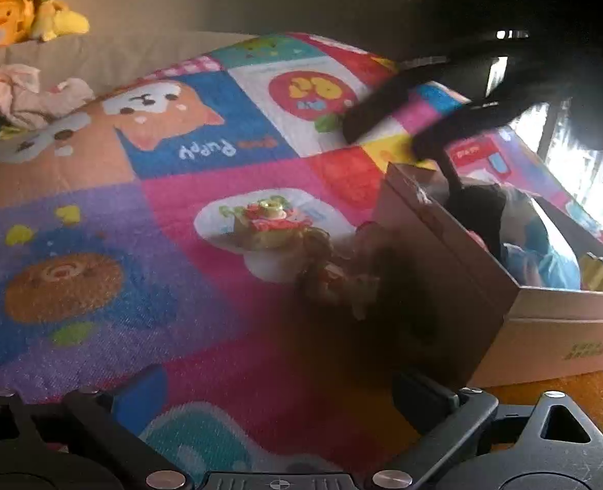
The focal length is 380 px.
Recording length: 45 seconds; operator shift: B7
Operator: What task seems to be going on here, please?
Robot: Possibly moving items into or out of a box
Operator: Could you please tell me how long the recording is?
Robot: The recording is 45 seconds long.
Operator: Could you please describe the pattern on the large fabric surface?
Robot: Bright patchwork squares with cartoon pictures
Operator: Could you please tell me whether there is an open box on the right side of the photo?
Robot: Yes, there is an open box on the right.
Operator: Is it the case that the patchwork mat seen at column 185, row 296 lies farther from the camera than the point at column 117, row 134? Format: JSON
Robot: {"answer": false}
